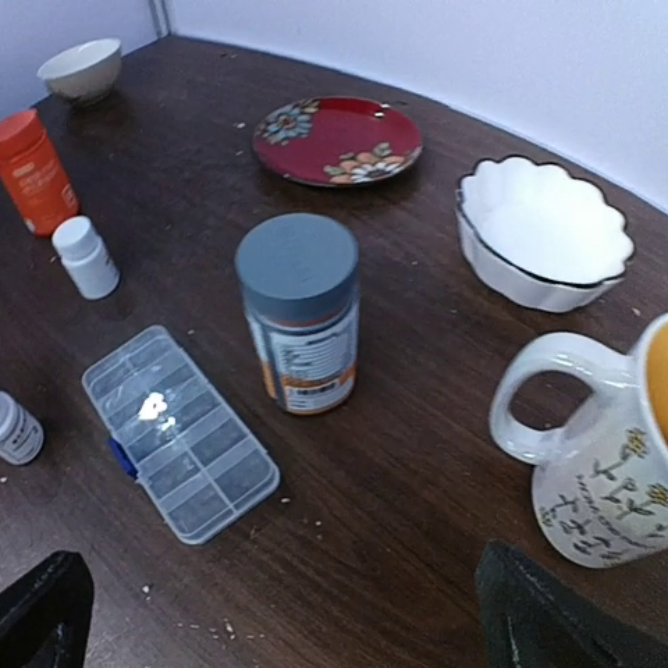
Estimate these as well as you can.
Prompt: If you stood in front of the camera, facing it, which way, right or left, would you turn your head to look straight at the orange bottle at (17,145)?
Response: Right

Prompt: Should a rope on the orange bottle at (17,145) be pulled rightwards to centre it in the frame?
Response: Yes

